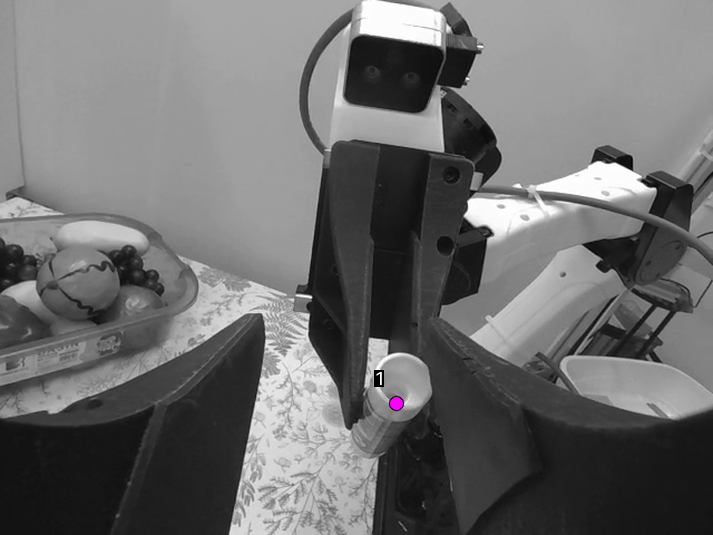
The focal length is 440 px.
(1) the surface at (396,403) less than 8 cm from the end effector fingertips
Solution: yes
